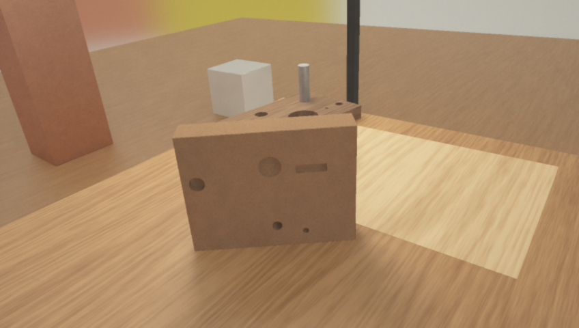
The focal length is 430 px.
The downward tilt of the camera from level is 27°.
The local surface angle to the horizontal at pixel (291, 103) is 0°.
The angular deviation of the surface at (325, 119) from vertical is 90°.
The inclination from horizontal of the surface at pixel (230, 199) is 90°.
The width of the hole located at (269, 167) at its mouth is 0.02 metres.
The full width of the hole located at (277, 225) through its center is 0.01 metres.
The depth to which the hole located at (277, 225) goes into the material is 0.01 metres.
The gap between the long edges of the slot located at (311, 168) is 0.01 metres.
